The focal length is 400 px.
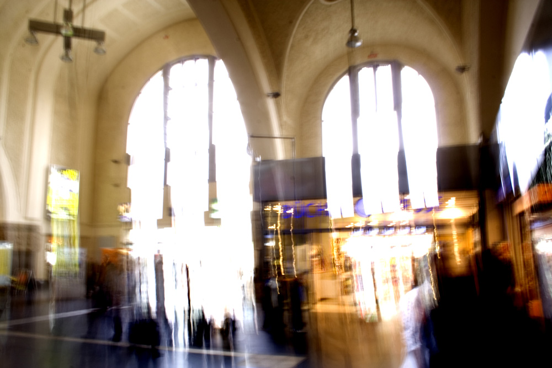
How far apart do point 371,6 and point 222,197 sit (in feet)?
19.9

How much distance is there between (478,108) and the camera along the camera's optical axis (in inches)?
272

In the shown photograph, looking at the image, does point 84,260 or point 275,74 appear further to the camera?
point 84,260

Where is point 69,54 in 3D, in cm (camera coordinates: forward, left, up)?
(1003, 515, 324)

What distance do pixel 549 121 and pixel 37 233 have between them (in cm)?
1199

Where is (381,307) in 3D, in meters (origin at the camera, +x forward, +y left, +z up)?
(9.33, -2.44, -2.87)

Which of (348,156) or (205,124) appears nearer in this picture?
(348,156)

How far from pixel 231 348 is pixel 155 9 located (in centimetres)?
939

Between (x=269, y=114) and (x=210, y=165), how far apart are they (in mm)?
3177

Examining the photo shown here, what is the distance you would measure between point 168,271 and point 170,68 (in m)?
6.44

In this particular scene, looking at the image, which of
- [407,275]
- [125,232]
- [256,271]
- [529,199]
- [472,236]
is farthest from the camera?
[125,232]

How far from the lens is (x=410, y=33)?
8.24m

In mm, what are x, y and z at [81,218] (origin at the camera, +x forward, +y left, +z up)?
(11117, 5387, -948)

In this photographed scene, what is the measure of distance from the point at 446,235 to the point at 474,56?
3.12 meters

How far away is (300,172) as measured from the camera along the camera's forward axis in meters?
8.19

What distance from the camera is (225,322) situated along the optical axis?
6.96m

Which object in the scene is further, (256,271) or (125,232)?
(125,232)

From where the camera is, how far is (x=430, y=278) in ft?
8.85

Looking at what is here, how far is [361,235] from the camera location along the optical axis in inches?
351

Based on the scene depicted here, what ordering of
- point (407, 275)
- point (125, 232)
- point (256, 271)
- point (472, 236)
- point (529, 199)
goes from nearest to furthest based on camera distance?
point (529, 199)
point (472, 236)
point (256, 271)
point (407, 275)
point (125, 232)

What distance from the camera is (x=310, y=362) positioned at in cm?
396

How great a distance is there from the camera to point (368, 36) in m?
8.78

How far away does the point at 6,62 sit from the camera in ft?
33.7
